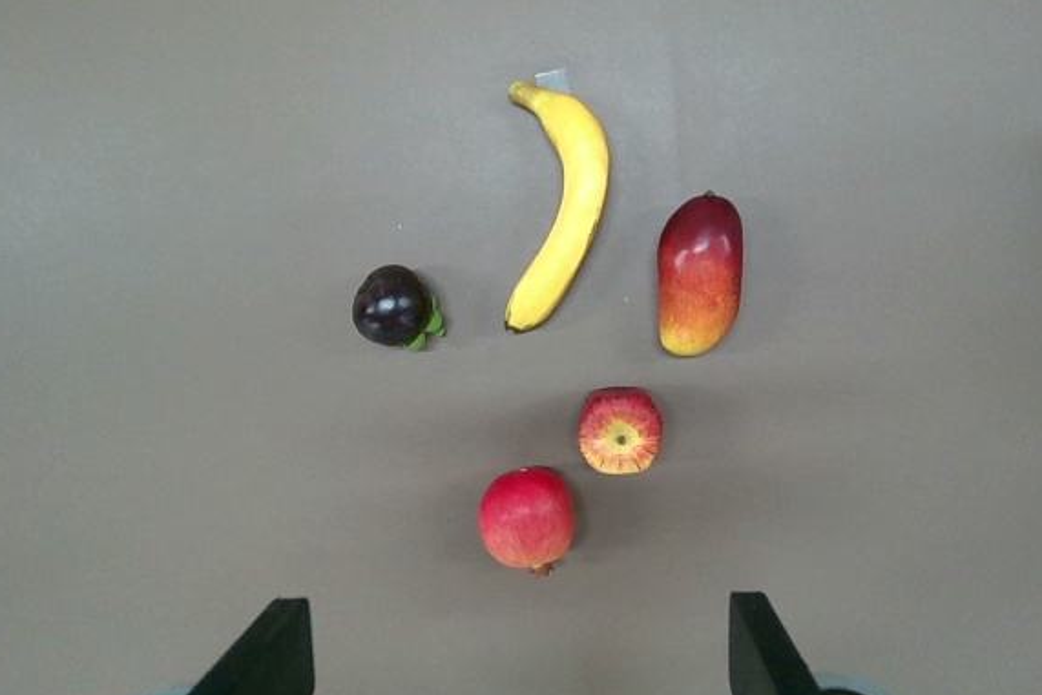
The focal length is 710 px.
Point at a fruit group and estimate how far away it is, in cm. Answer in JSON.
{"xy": [619, 436], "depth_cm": 52.6}
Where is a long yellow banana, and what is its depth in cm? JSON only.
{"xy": [570, 124], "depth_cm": 52.4}
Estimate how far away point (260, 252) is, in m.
0.579
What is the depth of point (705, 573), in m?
0.603
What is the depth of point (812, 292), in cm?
56.0
